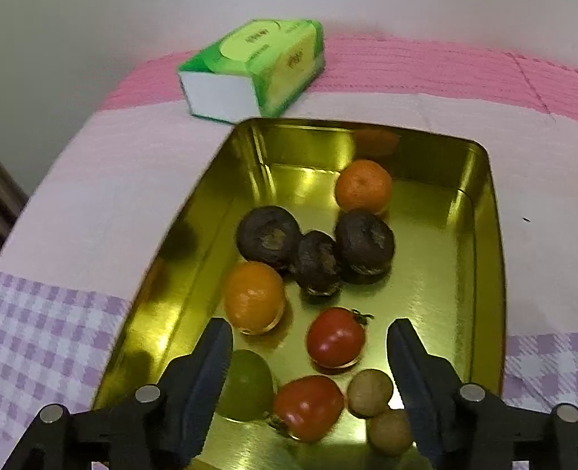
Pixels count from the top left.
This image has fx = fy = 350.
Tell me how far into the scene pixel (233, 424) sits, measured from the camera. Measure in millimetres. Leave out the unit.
166

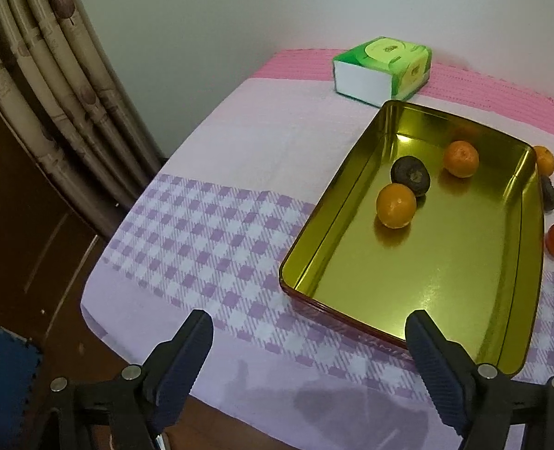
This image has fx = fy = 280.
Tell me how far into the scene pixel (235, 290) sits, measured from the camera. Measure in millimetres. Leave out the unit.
238

